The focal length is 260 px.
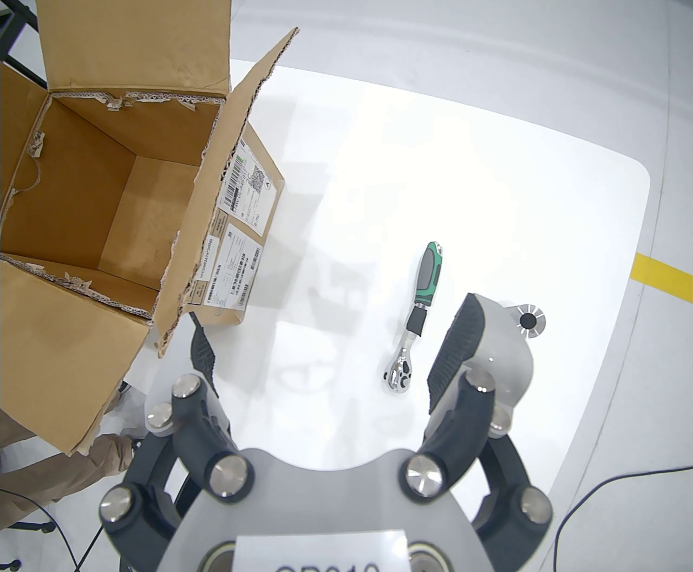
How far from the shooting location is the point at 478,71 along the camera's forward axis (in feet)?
3.461

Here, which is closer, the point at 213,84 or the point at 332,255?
the point at 213,84

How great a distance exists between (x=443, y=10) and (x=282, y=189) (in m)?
1.456

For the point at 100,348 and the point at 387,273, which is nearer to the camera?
the point at 100,348

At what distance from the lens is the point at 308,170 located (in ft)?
1.335

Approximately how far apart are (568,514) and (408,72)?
1.746 m

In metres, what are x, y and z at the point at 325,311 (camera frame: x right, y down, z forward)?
(-0.023, 0.042, 0.376)

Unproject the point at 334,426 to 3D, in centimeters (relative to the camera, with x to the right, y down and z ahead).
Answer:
(-1.0, 19.5, 35.3)

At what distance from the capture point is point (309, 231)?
1.293 ft

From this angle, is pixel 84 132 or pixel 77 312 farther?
pixel 84 132

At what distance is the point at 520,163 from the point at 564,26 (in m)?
1.418

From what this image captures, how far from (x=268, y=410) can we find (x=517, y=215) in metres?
0.443

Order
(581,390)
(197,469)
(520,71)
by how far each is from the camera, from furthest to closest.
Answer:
(520,71) > (581,390) > (197,469)

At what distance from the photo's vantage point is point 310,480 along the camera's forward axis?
0.055m

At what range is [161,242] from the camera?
0.415 m

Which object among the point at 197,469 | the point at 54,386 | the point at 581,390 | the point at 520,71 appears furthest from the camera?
the point at 520,71

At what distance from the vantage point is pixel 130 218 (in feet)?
1.411

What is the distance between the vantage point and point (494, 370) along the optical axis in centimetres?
7.9

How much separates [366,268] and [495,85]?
3.991 feet

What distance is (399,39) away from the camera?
1.123 m

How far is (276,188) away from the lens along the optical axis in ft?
1.269

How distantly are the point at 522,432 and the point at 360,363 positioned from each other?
220 millimetres

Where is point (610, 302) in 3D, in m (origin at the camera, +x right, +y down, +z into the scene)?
(0.355, 0.026, 0.322)
